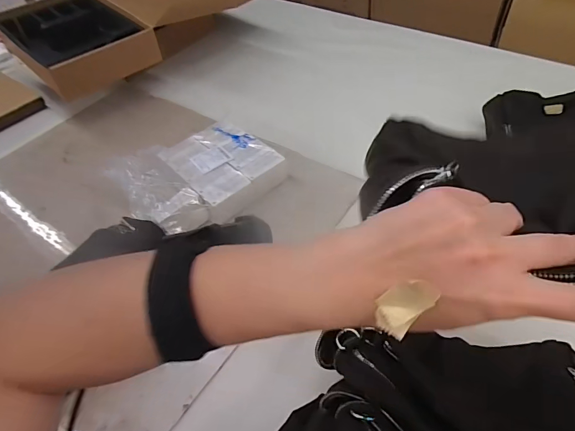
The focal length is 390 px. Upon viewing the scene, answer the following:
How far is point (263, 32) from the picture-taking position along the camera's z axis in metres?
1.277

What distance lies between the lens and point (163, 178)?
77.2 cm

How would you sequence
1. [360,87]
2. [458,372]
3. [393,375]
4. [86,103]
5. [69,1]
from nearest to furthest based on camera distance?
1. [393,375]
2. [458,372]
3. [360,87]
4. [86,103]
5. [69,1]

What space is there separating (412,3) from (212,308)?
1.968 m

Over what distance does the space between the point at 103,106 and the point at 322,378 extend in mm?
866

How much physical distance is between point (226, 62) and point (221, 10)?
0.155 metres

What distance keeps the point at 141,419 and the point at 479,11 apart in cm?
188.4

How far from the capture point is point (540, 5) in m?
1.448

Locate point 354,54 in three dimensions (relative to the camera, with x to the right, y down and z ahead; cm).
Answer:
(22.1, -53.0, 127.6)

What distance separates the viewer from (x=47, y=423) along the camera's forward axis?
208 mm

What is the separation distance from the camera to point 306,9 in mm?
1255

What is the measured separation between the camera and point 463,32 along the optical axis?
1705 mm

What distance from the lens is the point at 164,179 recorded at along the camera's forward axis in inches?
30.59

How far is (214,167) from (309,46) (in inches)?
28.97

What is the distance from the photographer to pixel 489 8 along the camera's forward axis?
63.29 inches

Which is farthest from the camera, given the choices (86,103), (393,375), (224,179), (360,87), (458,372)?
(86,103)

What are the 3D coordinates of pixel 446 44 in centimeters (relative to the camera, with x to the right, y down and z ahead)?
(45.8, -49.3, 110.5)

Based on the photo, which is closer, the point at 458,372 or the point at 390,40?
the point at 458,372

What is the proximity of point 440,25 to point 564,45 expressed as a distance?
0.515 meters

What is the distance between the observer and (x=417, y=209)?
0.659ft

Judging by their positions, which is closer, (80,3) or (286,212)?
(286,212)

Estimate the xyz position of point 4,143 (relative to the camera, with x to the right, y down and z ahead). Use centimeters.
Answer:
(-67.0, -17.0, 96.6)
